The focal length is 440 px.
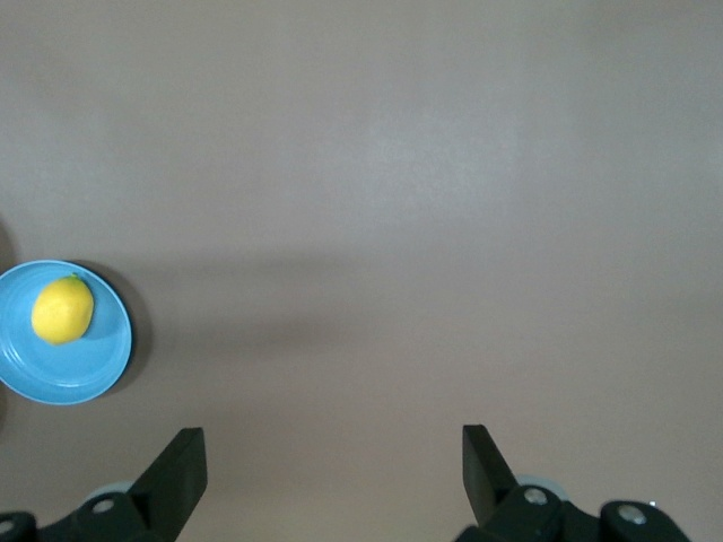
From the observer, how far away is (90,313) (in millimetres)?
576

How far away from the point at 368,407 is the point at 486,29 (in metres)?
0.531

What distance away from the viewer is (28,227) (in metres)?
0.580

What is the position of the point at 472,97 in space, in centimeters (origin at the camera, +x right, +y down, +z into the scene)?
(14.2, -22.9, 56.8)

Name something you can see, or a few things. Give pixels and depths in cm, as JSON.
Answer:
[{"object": "lemon", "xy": [62, 308], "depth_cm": 53.8}]

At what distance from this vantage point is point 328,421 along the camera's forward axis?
63.0cm

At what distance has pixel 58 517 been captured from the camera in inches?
25.19

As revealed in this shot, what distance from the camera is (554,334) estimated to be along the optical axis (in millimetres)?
618

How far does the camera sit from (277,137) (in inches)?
22.43

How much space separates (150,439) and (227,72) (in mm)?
521

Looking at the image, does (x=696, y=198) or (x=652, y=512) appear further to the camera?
(x=696, y=198)

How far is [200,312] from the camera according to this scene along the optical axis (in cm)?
60.2

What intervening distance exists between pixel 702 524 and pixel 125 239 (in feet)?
3.110

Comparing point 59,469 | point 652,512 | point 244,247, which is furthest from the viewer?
point 59,469

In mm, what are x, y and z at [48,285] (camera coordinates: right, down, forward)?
(-403, 16, 552)

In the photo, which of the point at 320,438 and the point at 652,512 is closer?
the point at 652,512

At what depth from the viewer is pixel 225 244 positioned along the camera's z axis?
58.9 cm

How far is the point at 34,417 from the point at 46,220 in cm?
28.4
